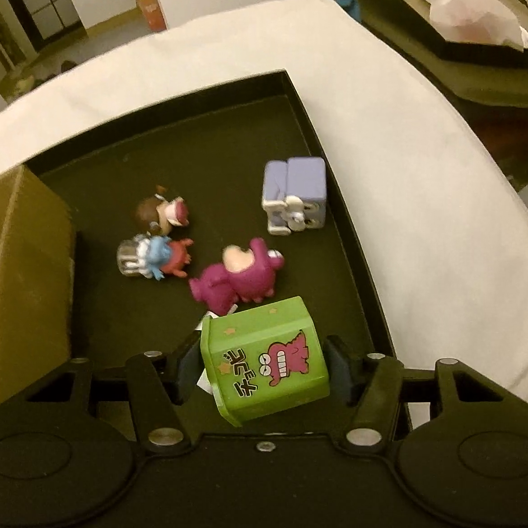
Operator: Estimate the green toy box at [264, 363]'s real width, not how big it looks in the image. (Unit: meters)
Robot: Close to 0.043 m.
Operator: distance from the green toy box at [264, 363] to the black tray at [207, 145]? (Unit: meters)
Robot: It's about 0.248 m.
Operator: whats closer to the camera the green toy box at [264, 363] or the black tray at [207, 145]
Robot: It's the green toy box.
